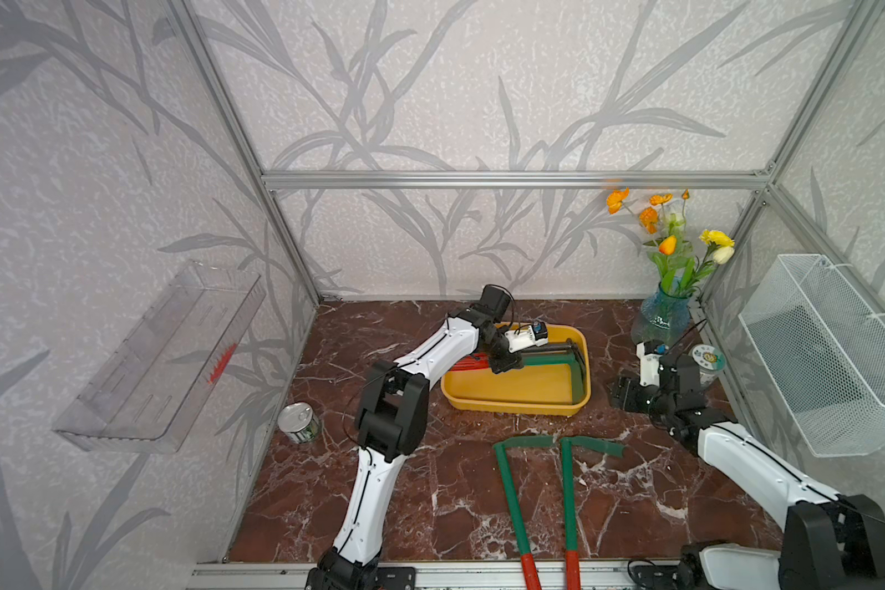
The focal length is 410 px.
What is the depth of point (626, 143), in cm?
92.4
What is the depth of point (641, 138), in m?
0.919
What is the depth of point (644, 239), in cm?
111.8
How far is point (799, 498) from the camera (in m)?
0.456
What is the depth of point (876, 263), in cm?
73.1
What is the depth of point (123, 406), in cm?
63.0
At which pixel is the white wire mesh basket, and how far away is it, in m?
(860, 397), 0.610 m
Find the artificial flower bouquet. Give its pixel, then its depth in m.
(680, 267), 0.965 m
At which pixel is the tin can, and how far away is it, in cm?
(297, 420), 91.9 cm
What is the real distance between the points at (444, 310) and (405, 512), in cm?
57.7
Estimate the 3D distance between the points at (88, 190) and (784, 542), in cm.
100.1
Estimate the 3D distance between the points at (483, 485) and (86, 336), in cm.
70.8
